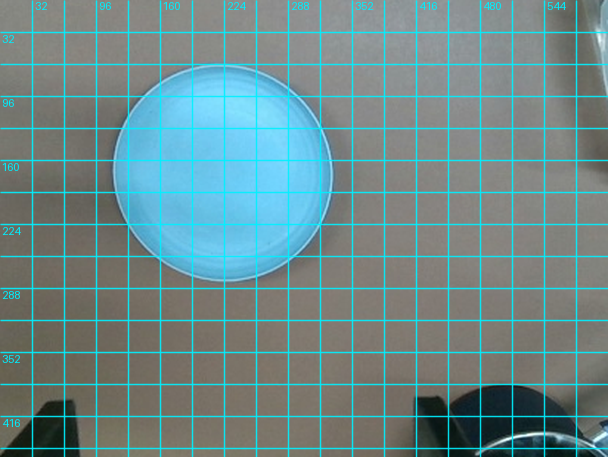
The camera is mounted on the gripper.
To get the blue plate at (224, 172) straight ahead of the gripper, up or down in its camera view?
up

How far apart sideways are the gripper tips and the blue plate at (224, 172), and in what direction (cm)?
left by 4.4

